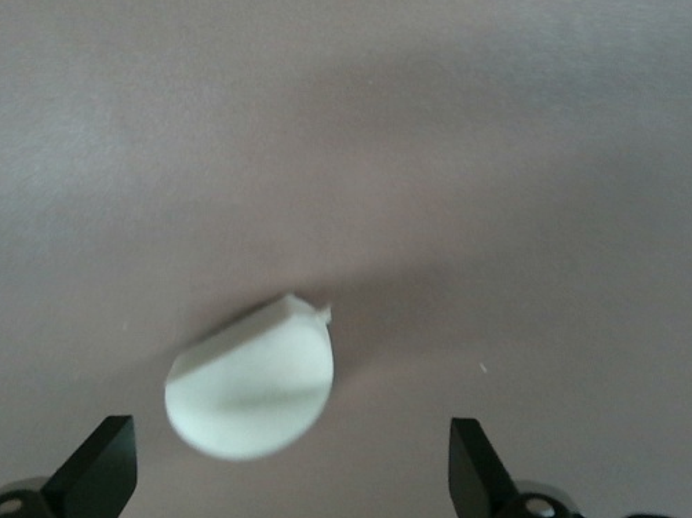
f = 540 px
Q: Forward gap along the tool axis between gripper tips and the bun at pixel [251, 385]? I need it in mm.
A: Around 34 mm forward.
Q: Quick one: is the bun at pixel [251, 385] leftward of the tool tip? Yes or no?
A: yes
